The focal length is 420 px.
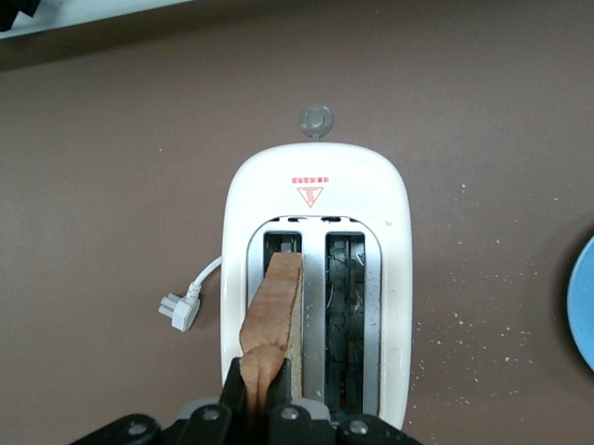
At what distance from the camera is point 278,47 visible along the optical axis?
0.437m

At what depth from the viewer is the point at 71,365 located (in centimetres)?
46.1

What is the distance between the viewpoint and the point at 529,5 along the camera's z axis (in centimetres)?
41.3

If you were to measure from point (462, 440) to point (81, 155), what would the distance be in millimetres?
508

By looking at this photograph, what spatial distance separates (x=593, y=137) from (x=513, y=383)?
0.832 feet

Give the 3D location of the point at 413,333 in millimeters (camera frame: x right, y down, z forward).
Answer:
(119, 113, 425)

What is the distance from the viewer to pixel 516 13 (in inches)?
16.30

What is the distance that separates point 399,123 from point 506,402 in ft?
0.984

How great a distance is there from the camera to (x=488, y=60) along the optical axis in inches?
16.40

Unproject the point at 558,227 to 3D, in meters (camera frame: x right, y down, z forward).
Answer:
(0.256, 0.005, 0.410)

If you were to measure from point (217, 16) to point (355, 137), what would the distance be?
199 millimetres

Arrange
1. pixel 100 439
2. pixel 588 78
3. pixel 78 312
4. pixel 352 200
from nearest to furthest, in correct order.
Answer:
1. pixel 100 439
2. pixel 352 200
3. pixel 588 78
4. pixel 78 312

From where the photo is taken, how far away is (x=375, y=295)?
0.270 meters

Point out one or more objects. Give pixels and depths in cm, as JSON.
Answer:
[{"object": "white toaster", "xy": [316, 193], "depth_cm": 27.0}]

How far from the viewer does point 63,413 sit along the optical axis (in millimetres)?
462

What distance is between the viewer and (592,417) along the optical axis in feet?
1.335

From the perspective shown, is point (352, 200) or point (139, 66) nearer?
point (352, 200)

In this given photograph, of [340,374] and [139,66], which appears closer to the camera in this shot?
[340,374]
